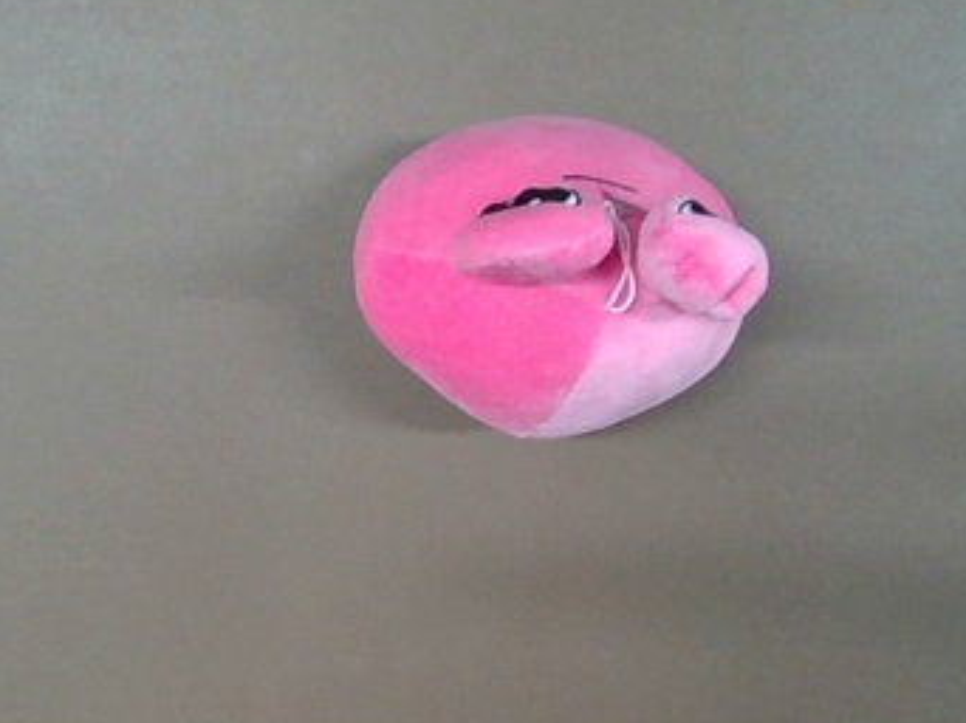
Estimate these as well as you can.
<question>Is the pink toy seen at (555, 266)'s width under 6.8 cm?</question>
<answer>No.</answer>
